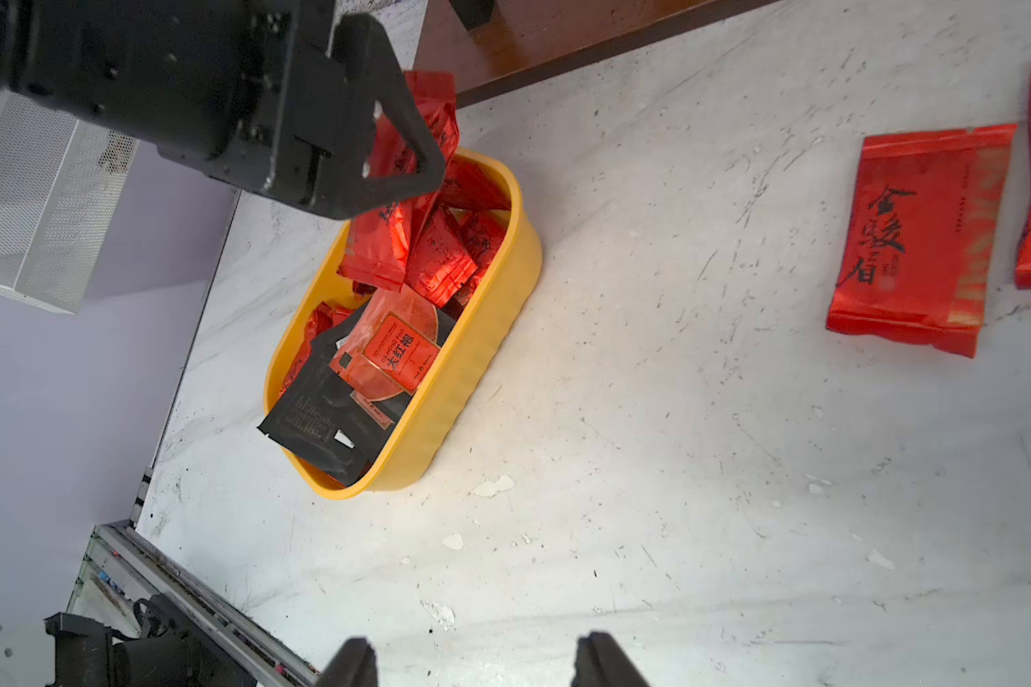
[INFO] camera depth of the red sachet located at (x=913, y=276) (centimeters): 21
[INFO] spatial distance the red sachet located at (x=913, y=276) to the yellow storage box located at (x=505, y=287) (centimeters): 20
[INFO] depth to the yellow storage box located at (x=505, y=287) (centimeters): 30
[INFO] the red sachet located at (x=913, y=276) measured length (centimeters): 10
